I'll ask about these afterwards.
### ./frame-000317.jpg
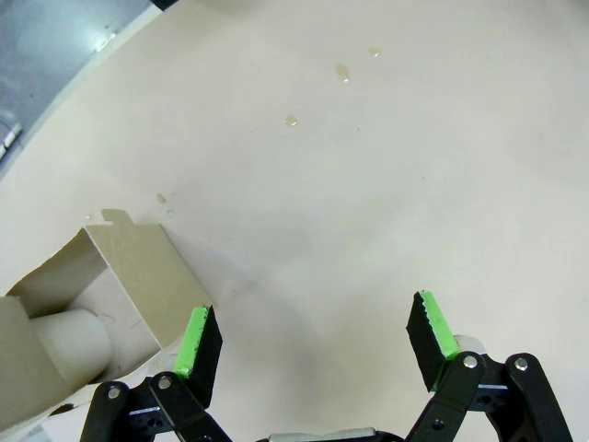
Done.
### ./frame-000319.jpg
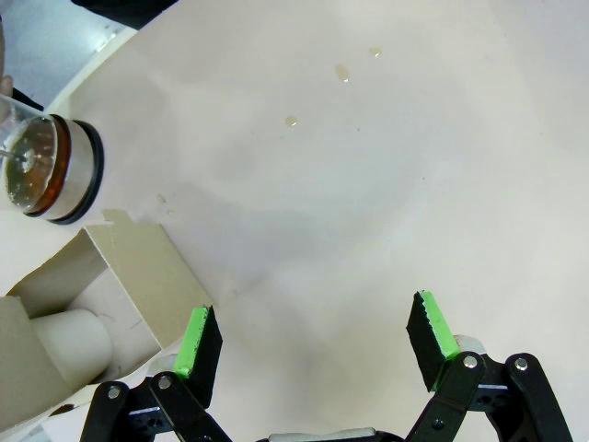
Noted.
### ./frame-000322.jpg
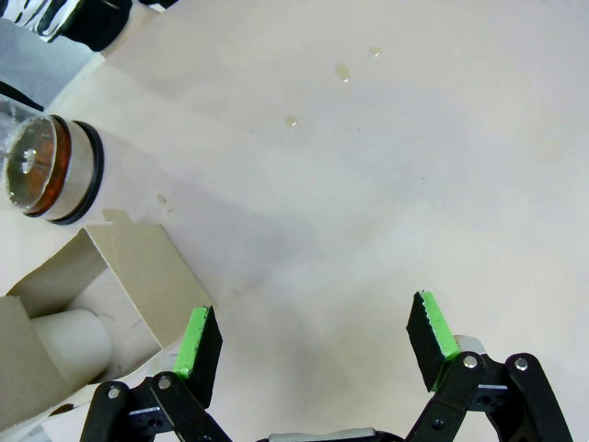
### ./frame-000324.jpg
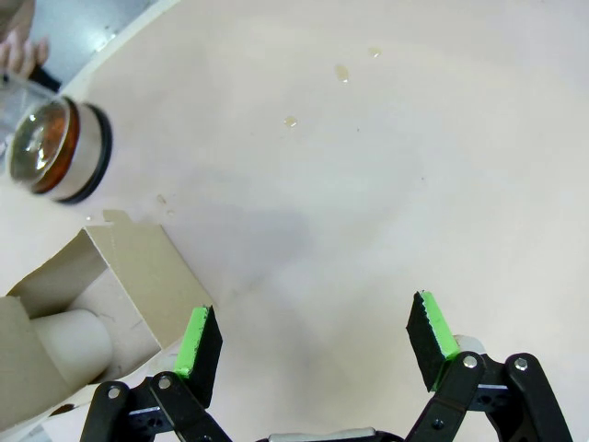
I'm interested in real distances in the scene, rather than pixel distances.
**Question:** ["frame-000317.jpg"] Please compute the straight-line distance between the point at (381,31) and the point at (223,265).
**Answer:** 26.1 centimeters

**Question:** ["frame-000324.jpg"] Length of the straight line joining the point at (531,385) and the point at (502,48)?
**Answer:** 35.0 centimeters

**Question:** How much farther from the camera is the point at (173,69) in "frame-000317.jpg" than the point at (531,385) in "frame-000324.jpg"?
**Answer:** 20.7 centimeters

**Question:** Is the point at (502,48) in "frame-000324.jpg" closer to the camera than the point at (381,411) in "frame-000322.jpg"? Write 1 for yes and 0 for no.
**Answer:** 0

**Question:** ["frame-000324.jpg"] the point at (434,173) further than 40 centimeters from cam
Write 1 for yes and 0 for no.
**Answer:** 0

